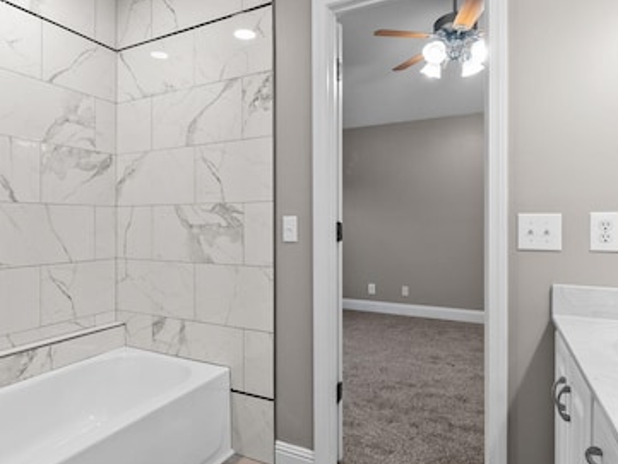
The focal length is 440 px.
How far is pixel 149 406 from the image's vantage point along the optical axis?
5.78ft

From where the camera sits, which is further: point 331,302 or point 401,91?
point 401,91

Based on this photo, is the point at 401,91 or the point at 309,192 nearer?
the point at 309,192

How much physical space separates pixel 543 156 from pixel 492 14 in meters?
0.57

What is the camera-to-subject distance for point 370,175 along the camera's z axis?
5882 mm

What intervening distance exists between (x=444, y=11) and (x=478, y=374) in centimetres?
281

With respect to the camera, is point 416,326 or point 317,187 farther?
point 416,326

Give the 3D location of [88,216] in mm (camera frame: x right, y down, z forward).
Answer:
(-1272, -89, 2404)

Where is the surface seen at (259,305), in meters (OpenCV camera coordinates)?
(-0.26, 0.37, 2.18)

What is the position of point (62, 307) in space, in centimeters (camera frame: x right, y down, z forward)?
(-133, 41, 225)

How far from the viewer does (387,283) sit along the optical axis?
5.77 meters

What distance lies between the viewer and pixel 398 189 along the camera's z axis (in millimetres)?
5700

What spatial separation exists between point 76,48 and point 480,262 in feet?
14.9

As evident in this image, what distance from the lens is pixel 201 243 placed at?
231cm

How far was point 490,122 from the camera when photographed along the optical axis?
171 centimetres

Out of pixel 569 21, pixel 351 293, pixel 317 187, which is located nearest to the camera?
pixel 569 21

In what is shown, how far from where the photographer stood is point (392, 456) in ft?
7.53

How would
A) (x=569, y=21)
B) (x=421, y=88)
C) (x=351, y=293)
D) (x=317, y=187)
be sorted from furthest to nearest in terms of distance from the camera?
(x=351, y=293)
(x=421, y=88)
(x=317, y=187)
(x=569, y=21)

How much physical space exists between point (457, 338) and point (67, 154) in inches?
157

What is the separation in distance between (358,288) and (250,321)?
3859 millimetres

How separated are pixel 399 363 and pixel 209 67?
9.29 ft

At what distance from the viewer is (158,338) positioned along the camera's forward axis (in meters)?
2.47

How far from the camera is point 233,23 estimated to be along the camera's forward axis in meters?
2.20
